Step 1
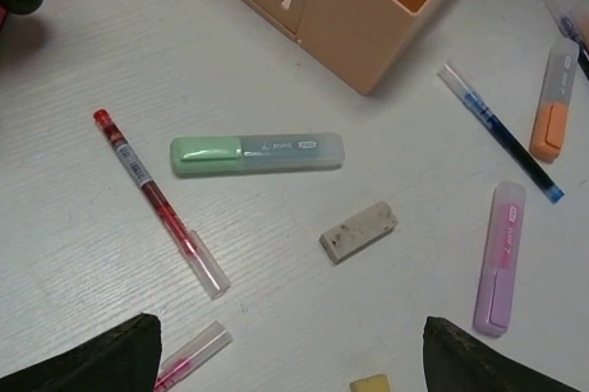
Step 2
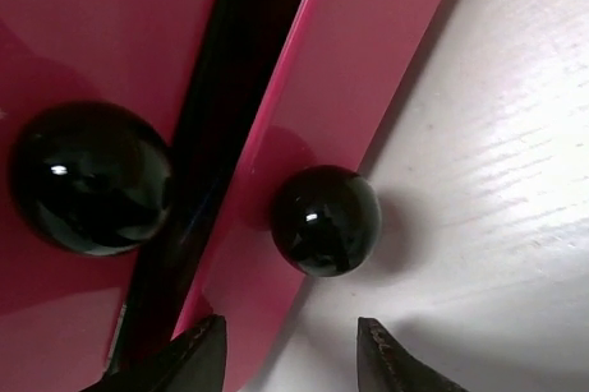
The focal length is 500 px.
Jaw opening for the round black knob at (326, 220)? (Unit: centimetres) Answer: Maybe 2.8cm.
